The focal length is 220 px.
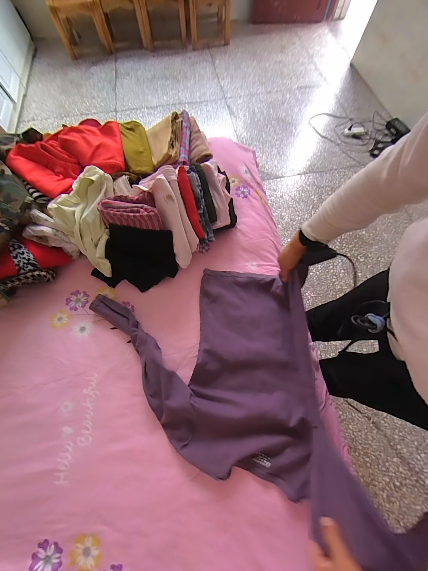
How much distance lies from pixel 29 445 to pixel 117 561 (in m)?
0.331

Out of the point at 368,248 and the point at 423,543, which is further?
the point at 368,248

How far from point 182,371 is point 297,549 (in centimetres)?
45.4

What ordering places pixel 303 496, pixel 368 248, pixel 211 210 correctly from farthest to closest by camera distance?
pixel 368 248 > pixel 211 210 > pixel 303 496

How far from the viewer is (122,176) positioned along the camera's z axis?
69.8 centimetres

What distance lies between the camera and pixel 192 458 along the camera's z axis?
0.531 meters

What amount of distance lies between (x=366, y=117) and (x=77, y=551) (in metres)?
2.744

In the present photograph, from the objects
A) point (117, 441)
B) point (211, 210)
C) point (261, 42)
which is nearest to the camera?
point (117, 441)

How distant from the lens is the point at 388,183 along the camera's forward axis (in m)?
0.315

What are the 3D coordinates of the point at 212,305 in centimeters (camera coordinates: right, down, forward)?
(-0.5, 6.3, 67.9)

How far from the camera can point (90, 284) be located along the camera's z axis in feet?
2.320

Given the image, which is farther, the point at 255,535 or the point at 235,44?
the point at 235,44

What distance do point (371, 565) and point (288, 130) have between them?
2177mm

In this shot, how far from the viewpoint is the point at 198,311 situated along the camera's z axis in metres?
0.685

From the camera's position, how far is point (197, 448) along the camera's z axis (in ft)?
1.775

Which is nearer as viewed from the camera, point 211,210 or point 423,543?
point 423,543

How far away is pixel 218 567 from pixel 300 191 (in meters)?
1.749

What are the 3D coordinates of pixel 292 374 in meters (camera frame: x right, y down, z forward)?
(0.215, 0.245, 0.593)

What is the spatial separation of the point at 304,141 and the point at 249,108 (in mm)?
535

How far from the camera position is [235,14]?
1.816m

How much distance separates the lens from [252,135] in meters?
1.698

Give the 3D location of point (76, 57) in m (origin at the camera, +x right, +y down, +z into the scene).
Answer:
(-1.196, -1.988, 1.884)

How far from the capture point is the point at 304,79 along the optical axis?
1.875m
